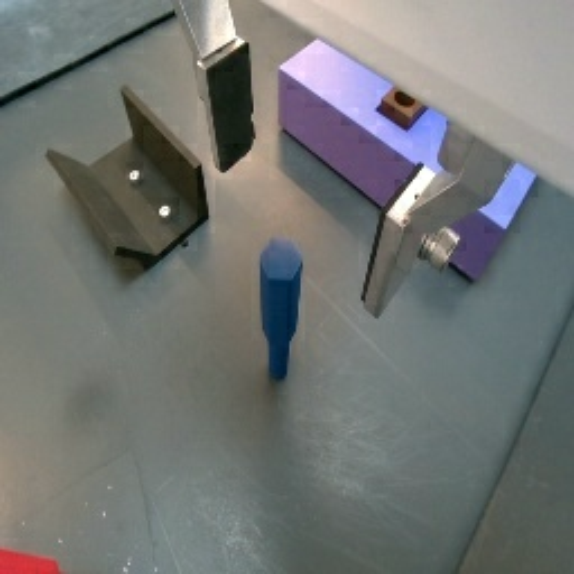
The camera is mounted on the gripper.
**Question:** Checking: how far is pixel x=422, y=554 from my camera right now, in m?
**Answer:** 0.211 m.

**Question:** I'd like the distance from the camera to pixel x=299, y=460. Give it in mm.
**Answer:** 234 mm.

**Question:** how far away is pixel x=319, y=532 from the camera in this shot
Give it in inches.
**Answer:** 8.5 in.

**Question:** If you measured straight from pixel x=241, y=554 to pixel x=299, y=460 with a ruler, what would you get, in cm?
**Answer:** 5.5 cm.

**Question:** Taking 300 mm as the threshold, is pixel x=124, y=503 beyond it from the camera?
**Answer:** No.

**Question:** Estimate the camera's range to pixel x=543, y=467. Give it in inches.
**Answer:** 8.4 in.

